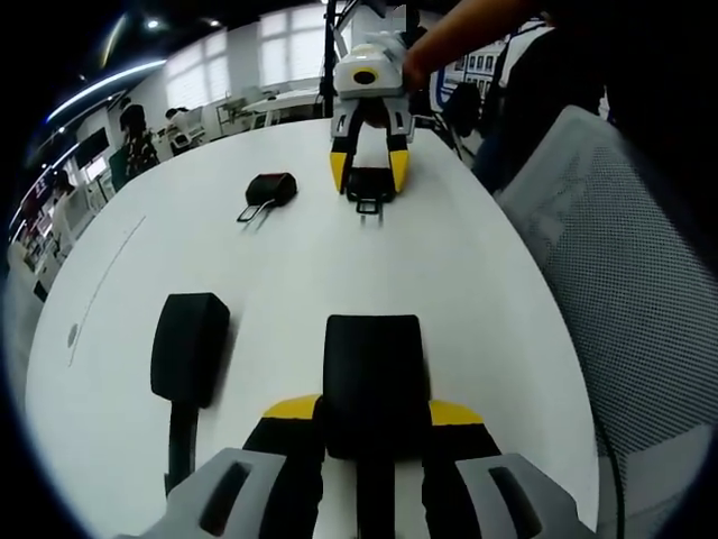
depth to the point at (223, 113): 2491 millimetres
the point at (307, 153) distance from lens: 348 millimetres
the point at (571, 228) distance from the point at (307, 153): 399 millimetres
the point at (542, 257) depth estimate: 227 millimetres
the point at (397, 308) depth (from camera): 162 millimetres
camera depth of the point at (571, 228): 181 millimetres
depth reading for the point at (183, 295): 126 millimetres
